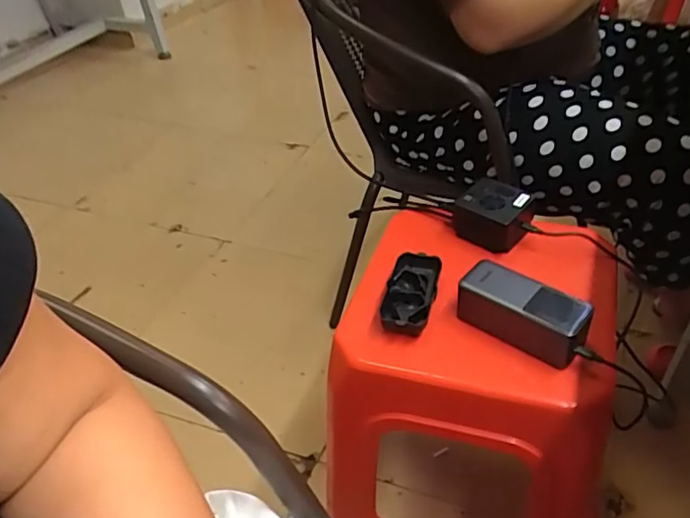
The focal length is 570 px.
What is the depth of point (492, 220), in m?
0.684
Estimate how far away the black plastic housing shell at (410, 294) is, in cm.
62.6
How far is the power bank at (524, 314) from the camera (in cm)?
58.6
